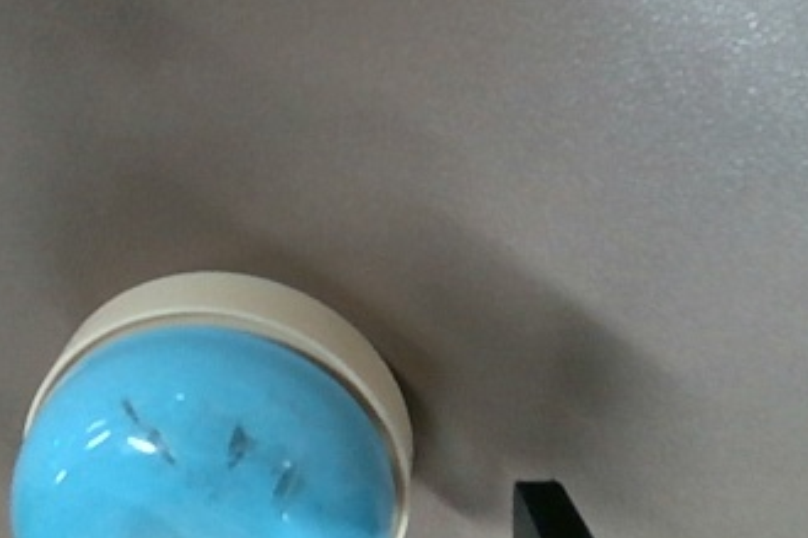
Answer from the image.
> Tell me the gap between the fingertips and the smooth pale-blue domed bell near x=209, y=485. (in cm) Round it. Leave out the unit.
4
